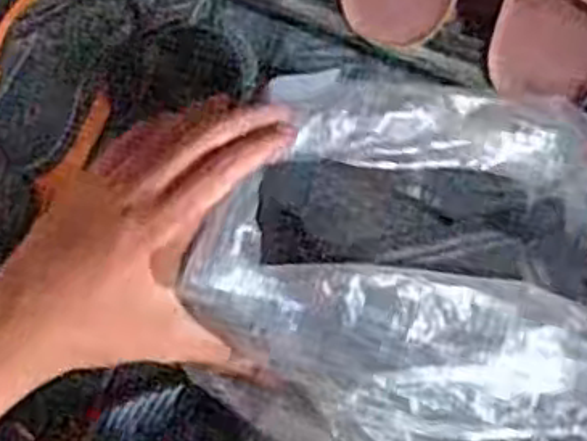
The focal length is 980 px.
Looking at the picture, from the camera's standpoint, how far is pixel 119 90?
786 millimetres

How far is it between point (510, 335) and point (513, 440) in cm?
5.0

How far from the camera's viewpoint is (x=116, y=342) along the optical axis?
1.568 feet

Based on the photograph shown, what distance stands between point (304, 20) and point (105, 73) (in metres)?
0.174

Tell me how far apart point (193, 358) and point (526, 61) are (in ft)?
1.071

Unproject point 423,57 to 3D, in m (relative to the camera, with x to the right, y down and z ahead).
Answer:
(0.095, -0.120, 0.711)

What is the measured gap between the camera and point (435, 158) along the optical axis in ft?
1.773

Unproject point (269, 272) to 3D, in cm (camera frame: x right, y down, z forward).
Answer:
(-1.2, 2.4, 46.2)

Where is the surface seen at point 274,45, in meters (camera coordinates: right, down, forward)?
(-0.017, -0.146, 0.807)

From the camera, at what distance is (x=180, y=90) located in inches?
30.40

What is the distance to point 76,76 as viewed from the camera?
2.610 feet

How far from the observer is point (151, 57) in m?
0.786

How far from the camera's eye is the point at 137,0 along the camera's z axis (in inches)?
31.65

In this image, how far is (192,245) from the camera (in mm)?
479

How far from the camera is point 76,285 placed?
0.466m
